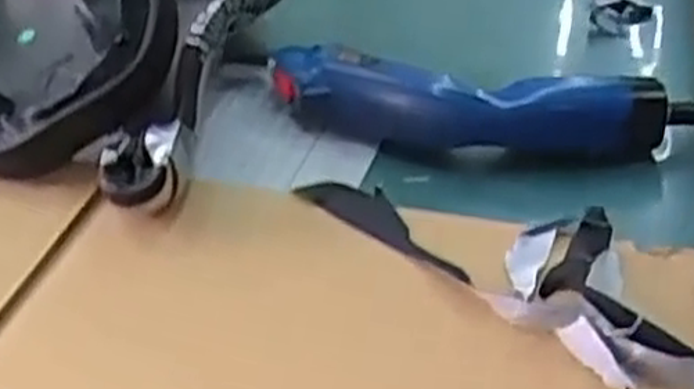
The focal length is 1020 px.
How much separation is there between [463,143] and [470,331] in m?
0.157

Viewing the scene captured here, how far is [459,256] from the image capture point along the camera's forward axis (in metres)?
0.497

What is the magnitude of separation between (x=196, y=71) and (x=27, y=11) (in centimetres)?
10.0

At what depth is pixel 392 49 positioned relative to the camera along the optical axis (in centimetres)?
124.6

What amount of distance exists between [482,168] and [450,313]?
0.482 feet

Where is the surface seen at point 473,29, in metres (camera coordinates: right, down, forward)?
(0.149, -0.194, 1.202)

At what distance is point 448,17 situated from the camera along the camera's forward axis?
3.895 ft

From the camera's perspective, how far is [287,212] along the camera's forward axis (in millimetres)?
502

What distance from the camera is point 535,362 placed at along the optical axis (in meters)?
0.419

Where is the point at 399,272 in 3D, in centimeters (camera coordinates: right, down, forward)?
(2.4, 3.5, 45.8)

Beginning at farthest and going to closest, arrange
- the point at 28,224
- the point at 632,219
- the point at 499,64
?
the point at 499,64 > the point at 632,219 > the point at 28,224

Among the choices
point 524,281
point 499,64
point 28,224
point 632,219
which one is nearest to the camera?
point 524,281

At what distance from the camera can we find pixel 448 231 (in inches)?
19.72

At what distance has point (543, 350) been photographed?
1.378 ft

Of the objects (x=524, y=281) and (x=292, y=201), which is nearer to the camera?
(x=524, y=281)

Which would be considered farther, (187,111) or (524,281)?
(187,111)

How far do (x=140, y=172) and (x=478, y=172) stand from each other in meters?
0.186

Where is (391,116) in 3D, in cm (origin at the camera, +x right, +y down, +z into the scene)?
(2.6, -4.3, 57.4)

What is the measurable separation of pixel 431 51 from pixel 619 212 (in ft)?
2.326

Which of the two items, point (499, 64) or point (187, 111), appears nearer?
point (187, 111)

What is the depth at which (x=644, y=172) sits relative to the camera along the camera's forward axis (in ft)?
1.888

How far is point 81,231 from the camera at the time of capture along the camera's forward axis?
0.480m

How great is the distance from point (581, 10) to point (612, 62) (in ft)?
0.146
